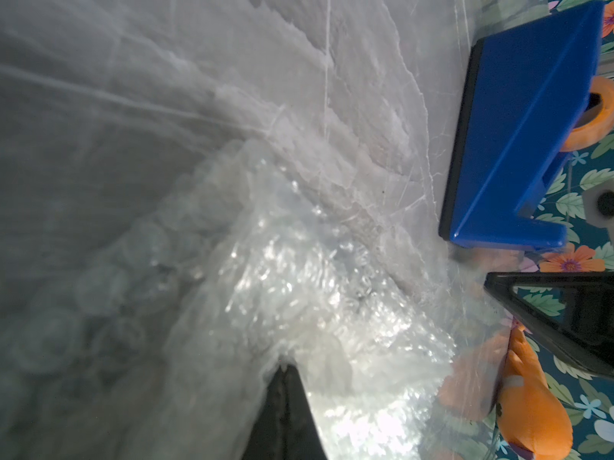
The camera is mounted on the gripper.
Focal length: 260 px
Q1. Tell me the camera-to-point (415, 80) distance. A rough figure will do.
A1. Estimated at 0.15 m.

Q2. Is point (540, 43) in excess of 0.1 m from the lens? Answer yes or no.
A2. Yes

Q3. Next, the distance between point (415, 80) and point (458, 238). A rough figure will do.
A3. About 0.11 m apart.

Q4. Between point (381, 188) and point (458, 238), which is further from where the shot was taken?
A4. Looks like point (458, 238).

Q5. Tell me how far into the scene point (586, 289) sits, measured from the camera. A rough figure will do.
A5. I'd say 0.19 m.

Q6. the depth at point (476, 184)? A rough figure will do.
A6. 0.19 m from the camera.

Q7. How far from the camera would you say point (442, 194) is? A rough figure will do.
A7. About 0.20 m from the camera.

